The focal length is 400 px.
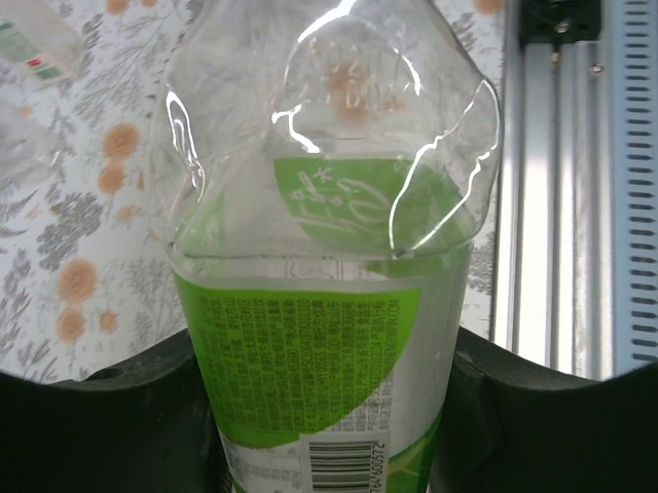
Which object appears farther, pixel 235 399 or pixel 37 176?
pixel 37 176

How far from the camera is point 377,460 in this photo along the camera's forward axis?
78 mm

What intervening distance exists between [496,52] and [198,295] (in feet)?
1.35

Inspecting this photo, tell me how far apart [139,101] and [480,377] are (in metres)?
0.45

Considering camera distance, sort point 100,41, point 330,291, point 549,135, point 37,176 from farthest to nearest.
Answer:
point 100,41 > point 37,176 > point 549,135 > point 330,291

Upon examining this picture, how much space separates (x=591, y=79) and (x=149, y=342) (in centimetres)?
46.4

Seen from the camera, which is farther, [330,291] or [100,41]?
[100,41]

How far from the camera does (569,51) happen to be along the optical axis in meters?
0.37

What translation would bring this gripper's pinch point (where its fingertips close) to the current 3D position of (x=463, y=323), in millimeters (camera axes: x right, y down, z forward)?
(112, 43, 180)

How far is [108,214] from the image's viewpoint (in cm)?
39.6

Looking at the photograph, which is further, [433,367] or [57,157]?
[57,157]

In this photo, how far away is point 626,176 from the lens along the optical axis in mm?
337

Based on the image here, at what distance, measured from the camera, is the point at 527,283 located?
329 millimetres

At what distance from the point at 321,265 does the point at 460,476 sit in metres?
0.05

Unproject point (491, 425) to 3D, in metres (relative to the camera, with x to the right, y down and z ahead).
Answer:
(0.025, 0.027, 0.060)

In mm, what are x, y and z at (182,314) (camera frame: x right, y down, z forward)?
(-129, 61, 363)

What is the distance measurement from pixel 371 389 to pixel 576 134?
0.38m

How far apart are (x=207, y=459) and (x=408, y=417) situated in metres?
0.05

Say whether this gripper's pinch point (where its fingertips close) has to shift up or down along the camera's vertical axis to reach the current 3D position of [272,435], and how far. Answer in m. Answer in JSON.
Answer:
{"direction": "down", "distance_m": 0.017}

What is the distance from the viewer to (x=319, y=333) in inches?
2.48

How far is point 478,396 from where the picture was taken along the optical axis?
66 millimetres

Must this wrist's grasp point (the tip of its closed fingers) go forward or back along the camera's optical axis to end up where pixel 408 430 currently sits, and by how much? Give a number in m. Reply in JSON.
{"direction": "back", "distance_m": 0.074}

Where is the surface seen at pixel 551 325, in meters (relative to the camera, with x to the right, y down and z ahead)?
(0.181, 0.062, 0.320)

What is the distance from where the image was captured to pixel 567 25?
0.37 metres

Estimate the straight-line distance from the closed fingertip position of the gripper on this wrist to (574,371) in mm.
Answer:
263

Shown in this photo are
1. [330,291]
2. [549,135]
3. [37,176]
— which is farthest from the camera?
[37,176]

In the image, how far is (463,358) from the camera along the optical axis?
0.274ft
